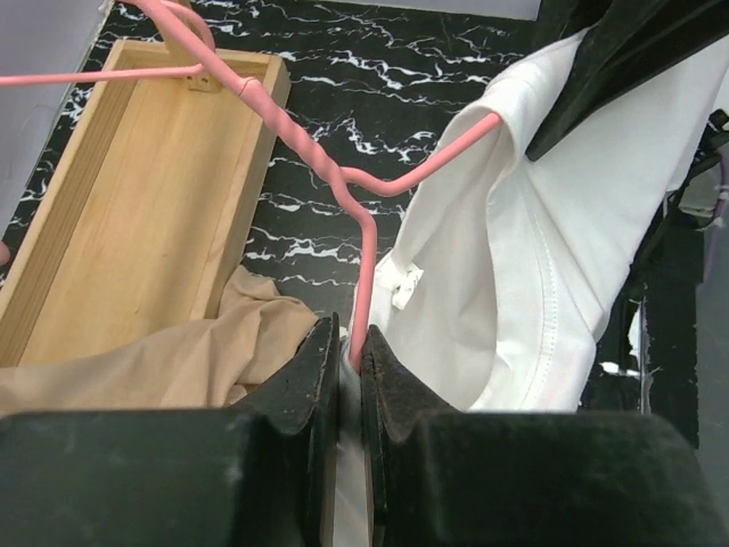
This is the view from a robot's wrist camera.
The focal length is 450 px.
Of the spot at pixel (155, 202) and the spot at pixel (474, 303), the one sitting further away is the spot at pixel (155, 202).
The scene depth at the spot at pixel (27, 450) is 3.2 centimetres.
The Euclidean distance from the spot at pixel (311, 122) to the spot at pixel (27, 450) measures 60.4 centimetres.
Looking through the camera, the spot at pixel (457, 106) is about 58.8 centimetres away.
